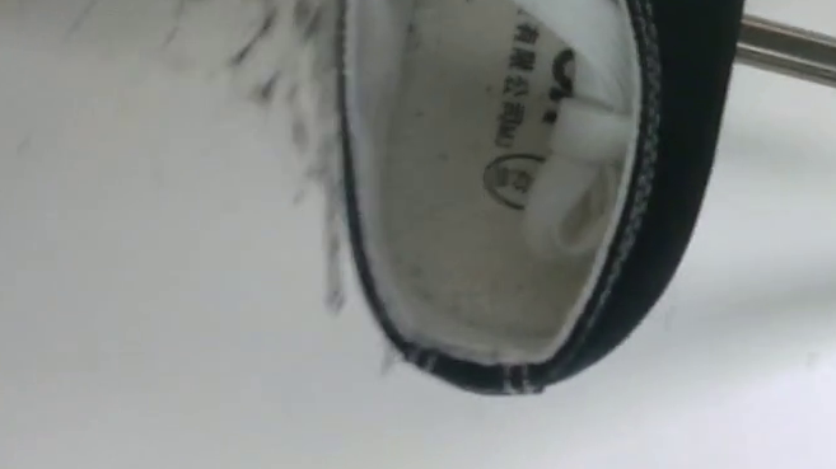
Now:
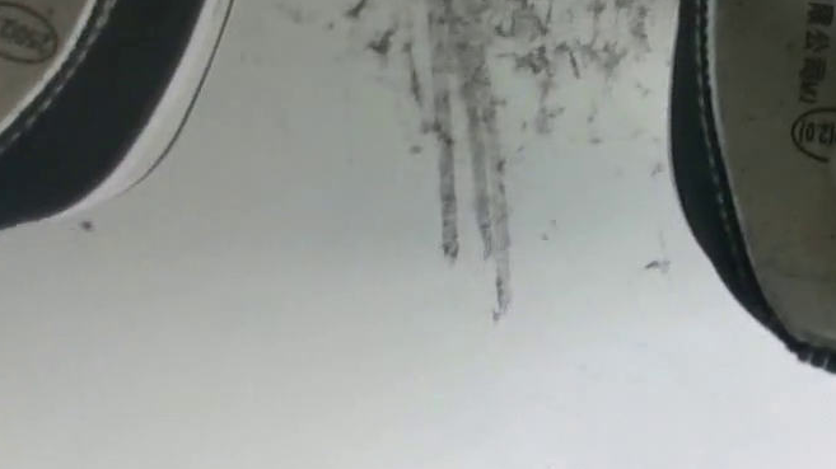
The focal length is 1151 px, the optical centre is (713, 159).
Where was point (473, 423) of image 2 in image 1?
out of view
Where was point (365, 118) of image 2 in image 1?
[246, 165]
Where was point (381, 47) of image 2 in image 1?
[263, 93]
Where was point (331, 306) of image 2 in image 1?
[205, 364]
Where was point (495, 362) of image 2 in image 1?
[381, 417]
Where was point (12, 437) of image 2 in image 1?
out of view
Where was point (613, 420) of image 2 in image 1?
out of view
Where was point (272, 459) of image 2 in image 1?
out of view
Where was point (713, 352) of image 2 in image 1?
[610, 396]
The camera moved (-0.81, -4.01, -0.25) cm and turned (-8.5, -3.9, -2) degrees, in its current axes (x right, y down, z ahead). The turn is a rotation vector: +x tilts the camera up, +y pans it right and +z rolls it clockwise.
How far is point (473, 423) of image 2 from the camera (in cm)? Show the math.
In image 1: out of view, so can't triangulate
Estimated depth: about 34.4 cm
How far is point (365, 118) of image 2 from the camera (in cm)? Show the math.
In image 1: (246, 165)
Lens distortion: small
Corrected for the turn = (246, 165) rotated by (8.5, 3.9, 2) degrees = (333, -20)
Shift in y = -20 - 118 = -138 px
Pixels from centre = -20 - 159 = -179 px
Depth = (focal length * move down - pixels from centre * move ahead) / shift = (1151 * (-4.01) - (-179) * (-0.25)) / (-138) = (-4615.51 - 44.75) / (-138) = -4660.26 / (-138) = 33.8 cm
